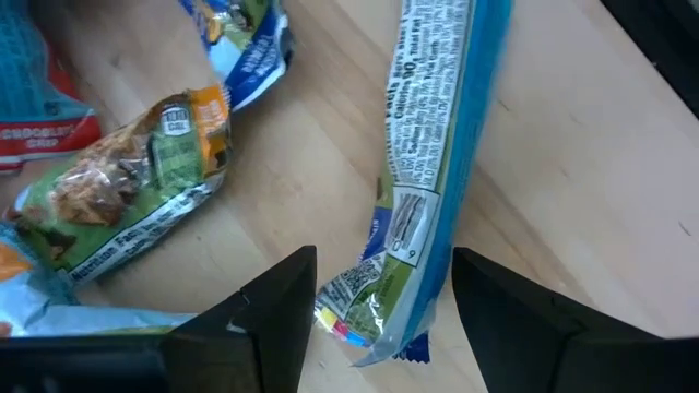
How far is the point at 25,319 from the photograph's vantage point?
93mm

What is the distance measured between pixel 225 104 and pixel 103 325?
0.073m

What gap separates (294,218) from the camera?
12.3cm

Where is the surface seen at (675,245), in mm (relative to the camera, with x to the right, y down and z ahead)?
(108, 15, 117)

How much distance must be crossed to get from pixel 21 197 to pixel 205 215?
0.055m

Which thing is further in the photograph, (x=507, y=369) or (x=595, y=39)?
(x=595, y=39)

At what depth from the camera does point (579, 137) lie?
0.118 m

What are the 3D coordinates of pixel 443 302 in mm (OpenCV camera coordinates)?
(32, 36, 122)

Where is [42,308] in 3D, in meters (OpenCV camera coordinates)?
(-0.084, 0.030, 0.095)

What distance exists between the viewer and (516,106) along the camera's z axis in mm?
118

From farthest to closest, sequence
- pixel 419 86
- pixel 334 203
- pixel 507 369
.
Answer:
1. pixel 334 203
2. pixel 419 86
3. pixel 507 369

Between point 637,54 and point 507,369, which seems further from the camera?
point 637,54

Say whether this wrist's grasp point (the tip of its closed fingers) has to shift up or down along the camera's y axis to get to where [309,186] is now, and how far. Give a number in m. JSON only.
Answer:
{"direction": "up", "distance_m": 0.024}

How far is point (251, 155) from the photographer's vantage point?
0.404 ft

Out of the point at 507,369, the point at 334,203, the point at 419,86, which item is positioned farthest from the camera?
the point at 334,203

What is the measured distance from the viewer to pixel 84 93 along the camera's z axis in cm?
12.5

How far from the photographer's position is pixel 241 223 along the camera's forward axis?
12.4cm

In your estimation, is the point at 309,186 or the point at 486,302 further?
the point at 309,186

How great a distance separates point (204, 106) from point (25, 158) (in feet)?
0.194

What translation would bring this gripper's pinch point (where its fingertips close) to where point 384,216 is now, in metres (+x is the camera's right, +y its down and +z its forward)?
(0.000, -0.014, 0.001)

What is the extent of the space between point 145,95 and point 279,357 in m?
0.106

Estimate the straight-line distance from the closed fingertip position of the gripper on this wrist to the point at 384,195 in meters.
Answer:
0.021

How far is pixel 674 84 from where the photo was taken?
11.6 cm

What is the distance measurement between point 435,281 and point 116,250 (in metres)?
0.104

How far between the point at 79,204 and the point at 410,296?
105mm

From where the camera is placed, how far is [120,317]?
0.333ft

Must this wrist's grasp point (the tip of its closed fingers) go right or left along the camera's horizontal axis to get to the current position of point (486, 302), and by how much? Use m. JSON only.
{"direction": "right", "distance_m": 0.021}
